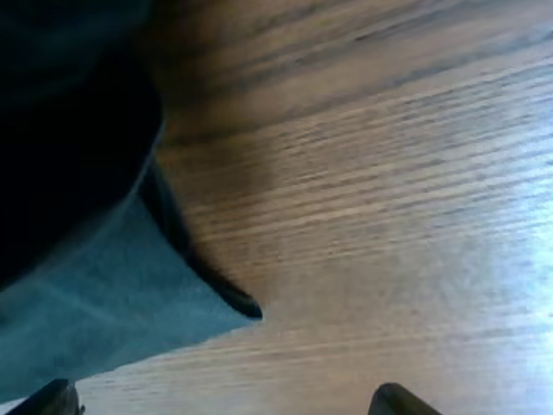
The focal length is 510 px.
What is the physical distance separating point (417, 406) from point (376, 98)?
0.063 m

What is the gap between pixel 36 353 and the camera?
161 mm

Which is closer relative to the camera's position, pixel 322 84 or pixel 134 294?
pixel 322 84

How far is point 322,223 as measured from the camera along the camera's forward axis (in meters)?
0.129

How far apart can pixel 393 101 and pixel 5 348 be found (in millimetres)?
144

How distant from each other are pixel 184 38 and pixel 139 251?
57 mm

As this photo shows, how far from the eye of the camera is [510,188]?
120 mm

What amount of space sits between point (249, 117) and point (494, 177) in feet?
0.187

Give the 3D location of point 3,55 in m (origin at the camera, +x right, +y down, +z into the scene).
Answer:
(-0.062, -0.035, 0.110)

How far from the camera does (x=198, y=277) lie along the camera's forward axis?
0.138 metres

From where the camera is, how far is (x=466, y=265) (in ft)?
0.427

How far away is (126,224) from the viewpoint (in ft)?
0.432

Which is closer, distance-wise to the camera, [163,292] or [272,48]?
[272,48]

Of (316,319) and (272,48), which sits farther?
(316,319)

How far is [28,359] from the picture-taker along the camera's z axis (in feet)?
0.535

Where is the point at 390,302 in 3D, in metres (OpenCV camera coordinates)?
(0.030, 0.025, 0.138)

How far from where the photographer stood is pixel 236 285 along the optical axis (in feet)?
0.465

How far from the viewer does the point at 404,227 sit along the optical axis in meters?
0.127

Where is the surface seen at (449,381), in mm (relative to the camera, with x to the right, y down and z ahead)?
(49, 50, 149)

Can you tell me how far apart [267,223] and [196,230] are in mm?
20
